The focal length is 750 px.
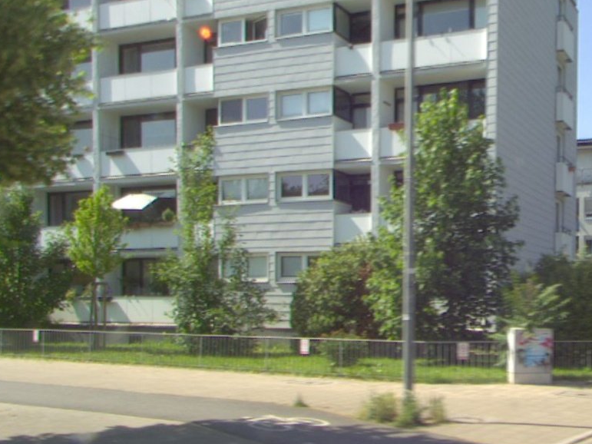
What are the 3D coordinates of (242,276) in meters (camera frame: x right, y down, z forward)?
(-1.50, 1.57, 22.95)

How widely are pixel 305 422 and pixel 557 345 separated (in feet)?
27.5

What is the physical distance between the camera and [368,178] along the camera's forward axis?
26773 millimetres

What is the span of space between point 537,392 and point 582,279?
4.97 m

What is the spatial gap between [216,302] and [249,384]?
29.1ft

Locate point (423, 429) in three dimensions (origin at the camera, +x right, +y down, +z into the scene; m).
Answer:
(1.55, 2.45, 9.09)

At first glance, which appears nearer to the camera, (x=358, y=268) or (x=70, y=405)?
(x=70, y=405)

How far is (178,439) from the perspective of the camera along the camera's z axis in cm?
880

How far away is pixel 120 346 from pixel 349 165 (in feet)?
29.6

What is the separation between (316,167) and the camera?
26249mm

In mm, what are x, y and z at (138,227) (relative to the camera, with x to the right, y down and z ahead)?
(-5661, 296, 30337)

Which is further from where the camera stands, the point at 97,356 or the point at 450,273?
the point at 97,356

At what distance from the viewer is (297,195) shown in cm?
2673

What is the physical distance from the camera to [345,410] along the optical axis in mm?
10652

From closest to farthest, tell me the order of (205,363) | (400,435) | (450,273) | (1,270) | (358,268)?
(400,435)
(450,273)
(205,363)
(358,268)
(1,270)

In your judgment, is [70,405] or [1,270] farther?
[1,270]

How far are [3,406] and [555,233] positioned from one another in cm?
2189

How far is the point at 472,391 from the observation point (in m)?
12.5

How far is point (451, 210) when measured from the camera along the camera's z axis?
55.2 ft

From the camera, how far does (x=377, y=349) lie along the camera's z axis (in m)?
21.0

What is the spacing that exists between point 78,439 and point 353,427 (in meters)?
3.09

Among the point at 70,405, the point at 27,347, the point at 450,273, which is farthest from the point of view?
the point at 27,347

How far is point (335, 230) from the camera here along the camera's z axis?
25.7m
